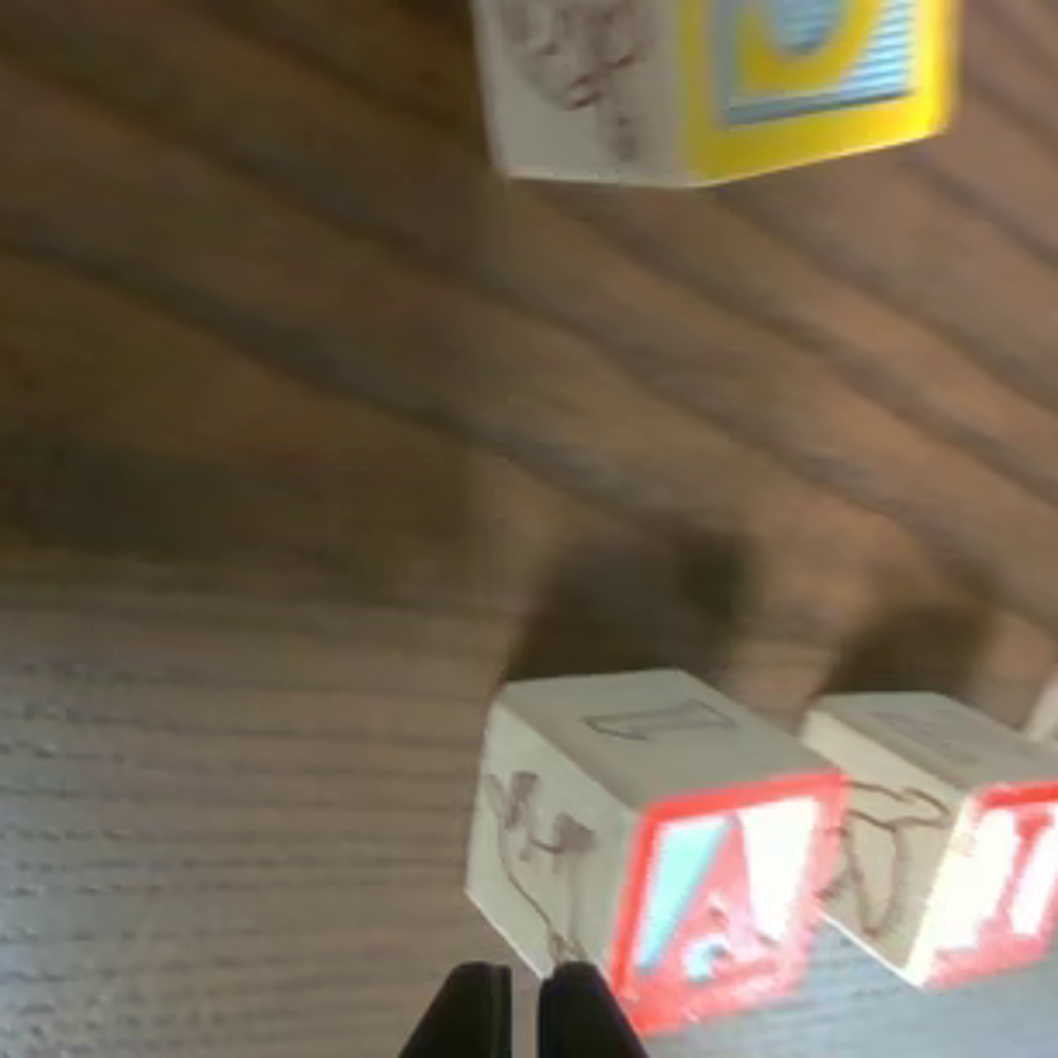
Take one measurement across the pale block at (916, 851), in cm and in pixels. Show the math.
True span ≈ 3.9 cm
Edge pixels: (868, 949), (984, 717)
Span in the image = √((984 - 868)² + (949 - 717)²) = 259 px
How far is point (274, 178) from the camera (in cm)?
10.2
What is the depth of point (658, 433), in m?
0.134
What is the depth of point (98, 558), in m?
0.106
